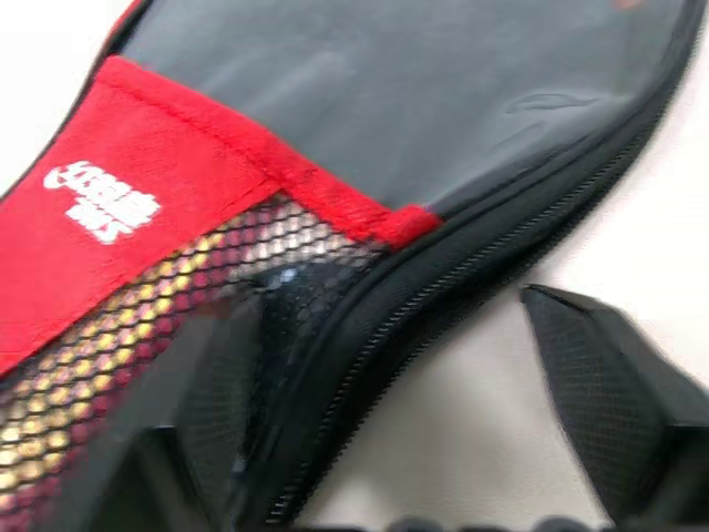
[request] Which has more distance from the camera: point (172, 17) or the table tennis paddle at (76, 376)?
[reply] point (172, 17)
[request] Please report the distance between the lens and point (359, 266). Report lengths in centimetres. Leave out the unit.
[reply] 9.9
